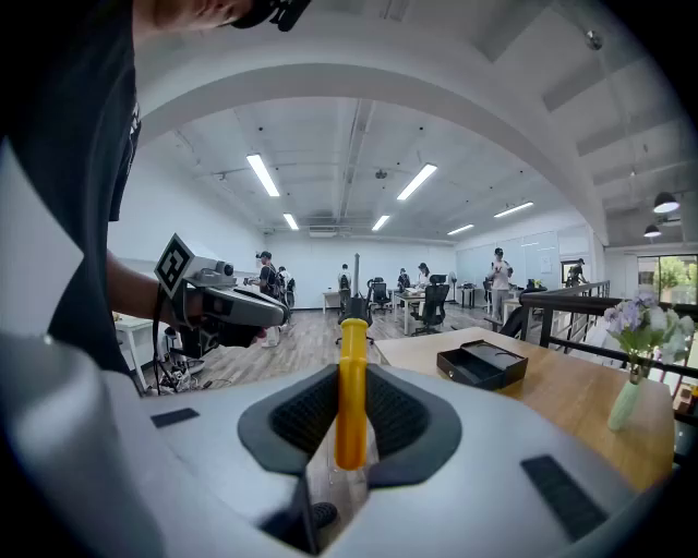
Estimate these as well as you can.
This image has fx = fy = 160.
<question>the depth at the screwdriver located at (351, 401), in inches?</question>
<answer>3.8 in.</answer>
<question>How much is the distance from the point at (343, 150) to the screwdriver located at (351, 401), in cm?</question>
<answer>346.1 cm.</answer>
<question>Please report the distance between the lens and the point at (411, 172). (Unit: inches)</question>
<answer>128.9 in.</answer>
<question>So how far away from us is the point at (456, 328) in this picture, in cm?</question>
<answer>328.6 cm.</answer>
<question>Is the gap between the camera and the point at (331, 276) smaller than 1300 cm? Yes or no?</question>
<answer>Yes.</answer>
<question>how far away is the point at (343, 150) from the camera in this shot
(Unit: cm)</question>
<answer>249.9 cm.</answer>
